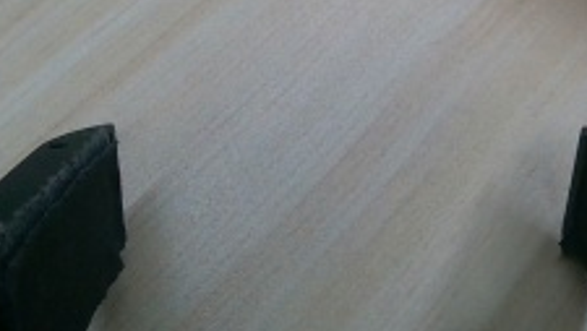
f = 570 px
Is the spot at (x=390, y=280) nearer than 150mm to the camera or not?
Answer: Yes
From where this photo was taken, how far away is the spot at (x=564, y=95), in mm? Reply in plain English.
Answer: Seen from the camera, the spot at (x=564, y=95) lies at a depth of 119mm.
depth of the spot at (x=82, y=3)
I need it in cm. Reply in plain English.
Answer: The estimated depth of the spot at (x=82, y=3) from the camera is 12.9cm.
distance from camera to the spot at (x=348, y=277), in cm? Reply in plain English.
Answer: The depth of the spot at (x=348, y=277) is 10.4cm.
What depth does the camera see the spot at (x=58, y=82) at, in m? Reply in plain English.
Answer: The depth of the spot at (x=58, y=82) is 0.120m.
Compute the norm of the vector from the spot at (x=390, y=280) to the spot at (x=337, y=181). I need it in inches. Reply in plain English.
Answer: As the crow flies, the spot at (x=390, y=280) to the spot at (x=337, y=181) is 0.8in.
